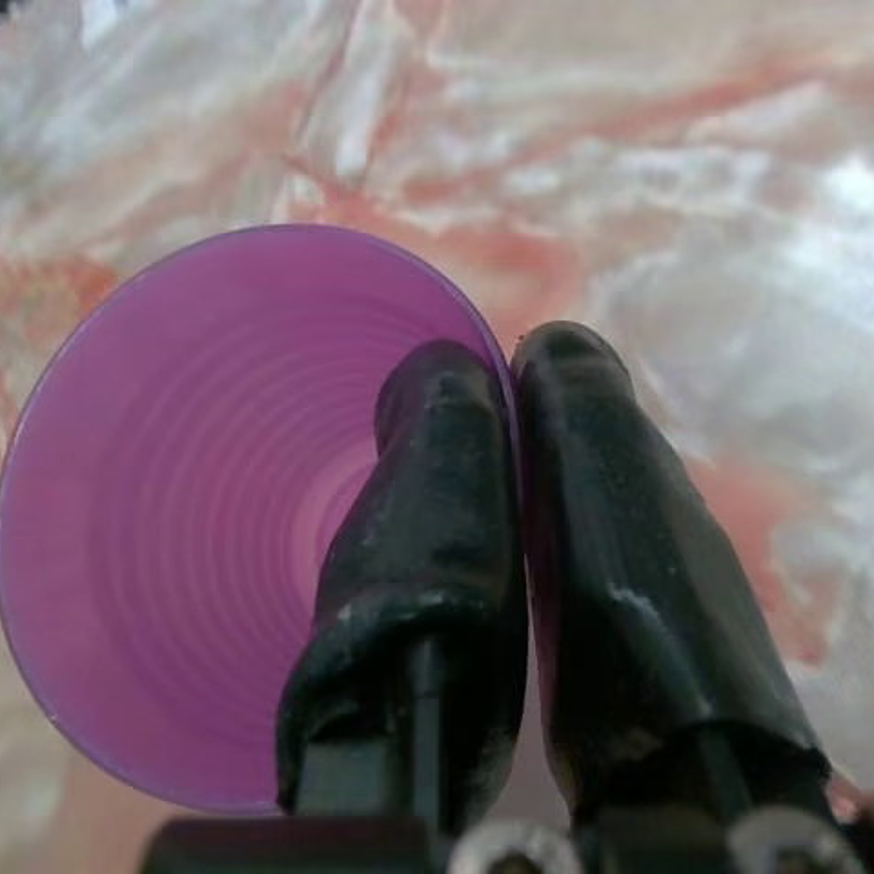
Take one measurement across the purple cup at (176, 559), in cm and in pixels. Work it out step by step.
True size ≈ 7.8 cm
Edge pixels: (71, 741), (364, 235)
Size in pixels = √((364 - 71)² + (741 - 235)²) = 585 px
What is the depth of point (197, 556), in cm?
13.0
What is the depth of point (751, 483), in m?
0.156
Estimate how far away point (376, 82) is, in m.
0.321
